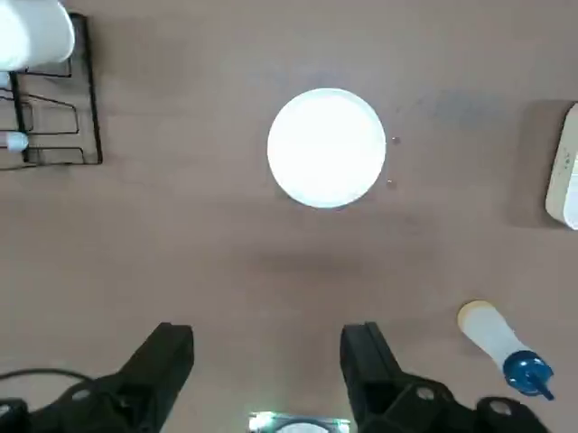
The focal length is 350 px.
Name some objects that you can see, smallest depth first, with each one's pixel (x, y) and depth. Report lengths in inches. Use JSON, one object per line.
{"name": "white cup", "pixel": [33, 32], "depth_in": 16.2}
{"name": "bottle with blue cap", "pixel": [523, 369], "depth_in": 18.1}
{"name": "white round plate", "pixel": [327, 146], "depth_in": 22.0}
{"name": "black wire rack", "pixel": [55, 105], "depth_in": 22.4}

